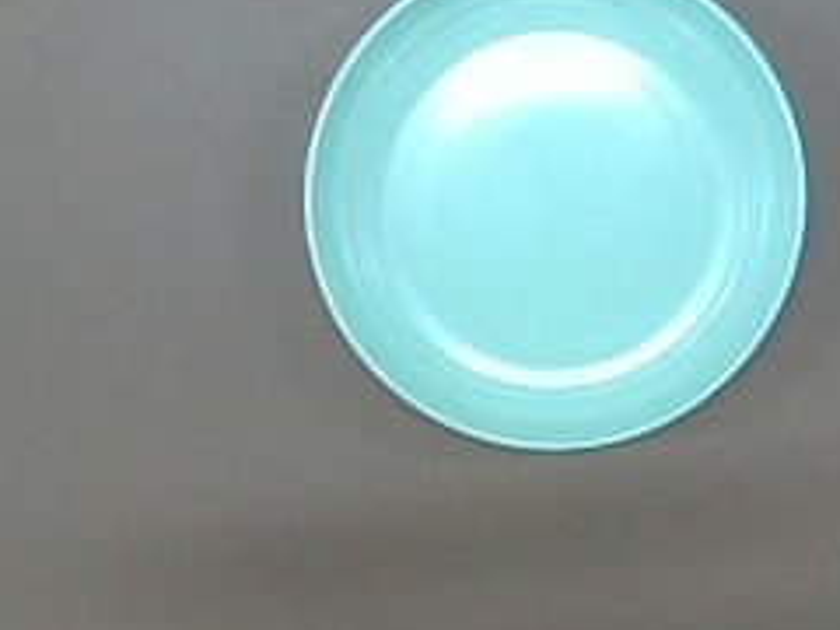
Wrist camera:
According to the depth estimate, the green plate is 21.8 inches from the camera.
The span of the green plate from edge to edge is 7.8 inches.
